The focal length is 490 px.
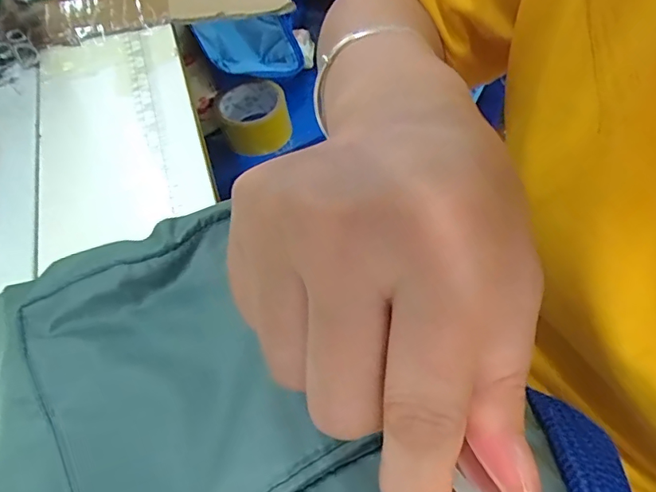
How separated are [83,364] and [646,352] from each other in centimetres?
23.6

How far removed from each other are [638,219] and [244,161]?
1.761ft

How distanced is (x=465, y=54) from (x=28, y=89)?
0.361 m

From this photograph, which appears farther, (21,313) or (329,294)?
(21,313)

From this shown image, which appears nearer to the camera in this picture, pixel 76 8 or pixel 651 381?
pixel 651 381

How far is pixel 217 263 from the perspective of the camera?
0.867 ft

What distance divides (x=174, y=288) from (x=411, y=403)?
0.176 meters

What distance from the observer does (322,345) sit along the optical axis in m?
0.118

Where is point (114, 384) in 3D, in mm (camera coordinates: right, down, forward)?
(-95, 61, 219)

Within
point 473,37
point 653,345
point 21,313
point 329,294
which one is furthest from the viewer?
point 473,37

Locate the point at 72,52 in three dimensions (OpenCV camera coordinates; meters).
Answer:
(-0.232, -0.175, 0.448)

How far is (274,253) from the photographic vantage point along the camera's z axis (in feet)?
0.411

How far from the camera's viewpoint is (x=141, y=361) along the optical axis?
227 millimetres

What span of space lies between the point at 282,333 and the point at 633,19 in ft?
0.590

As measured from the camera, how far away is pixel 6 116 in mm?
401

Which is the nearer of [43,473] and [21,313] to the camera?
[43,473]

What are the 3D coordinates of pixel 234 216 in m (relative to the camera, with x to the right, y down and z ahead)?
(-0.027, -0.008, 0.140)

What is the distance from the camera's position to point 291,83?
702 mm

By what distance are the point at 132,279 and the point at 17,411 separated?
74 mm

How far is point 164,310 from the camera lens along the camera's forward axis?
24.7 cm

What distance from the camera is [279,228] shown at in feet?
0.407

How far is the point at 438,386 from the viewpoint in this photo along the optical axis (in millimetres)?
106

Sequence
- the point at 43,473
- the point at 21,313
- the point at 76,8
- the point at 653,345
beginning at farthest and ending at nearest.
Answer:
the point at 76,8
the point at 21,313
the point at 43,473
the point at 653,345
